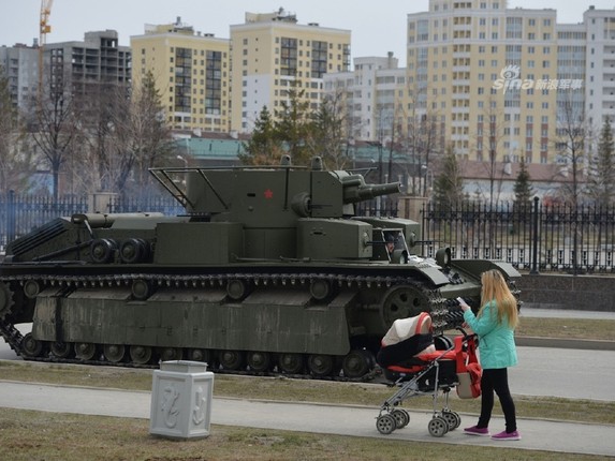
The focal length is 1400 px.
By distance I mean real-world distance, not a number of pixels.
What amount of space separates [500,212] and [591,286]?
257 cm

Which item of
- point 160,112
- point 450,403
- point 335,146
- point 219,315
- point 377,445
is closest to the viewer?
point 377,445

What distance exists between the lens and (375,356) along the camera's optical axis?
1919cm

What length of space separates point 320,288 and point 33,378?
3966 millimetres

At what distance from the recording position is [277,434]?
12.9m

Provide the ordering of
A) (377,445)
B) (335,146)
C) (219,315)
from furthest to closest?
(335,146) → (219,315) → (377,445)

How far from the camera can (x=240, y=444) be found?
486 inches

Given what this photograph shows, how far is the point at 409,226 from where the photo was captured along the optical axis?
2079 cm

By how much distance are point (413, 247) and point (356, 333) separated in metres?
2.70

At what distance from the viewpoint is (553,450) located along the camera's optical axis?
1234cm

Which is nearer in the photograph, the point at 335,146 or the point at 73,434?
the point at 73,434

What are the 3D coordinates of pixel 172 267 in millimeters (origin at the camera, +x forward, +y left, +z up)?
(19519, 1890, -517)

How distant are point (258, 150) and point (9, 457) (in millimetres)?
41071

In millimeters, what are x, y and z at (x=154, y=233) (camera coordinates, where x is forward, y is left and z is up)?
(19879, 2184, -38)

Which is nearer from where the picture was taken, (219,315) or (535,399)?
(535,399)

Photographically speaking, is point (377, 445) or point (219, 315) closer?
point (377, 445)

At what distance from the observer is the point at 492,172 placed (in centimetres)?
7167

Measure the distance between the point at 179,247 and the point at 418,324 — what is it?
675 cm

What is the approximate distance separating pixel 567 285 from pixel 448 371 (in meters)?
18.1

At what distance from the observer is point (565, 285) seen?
3090 cm

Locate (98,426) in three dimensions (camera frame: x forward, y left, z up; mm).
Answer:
(13176, 1974, -1848)

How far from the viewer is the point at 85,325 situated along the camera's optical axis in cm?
2022

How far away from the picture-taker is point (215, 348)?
1941 centimetres
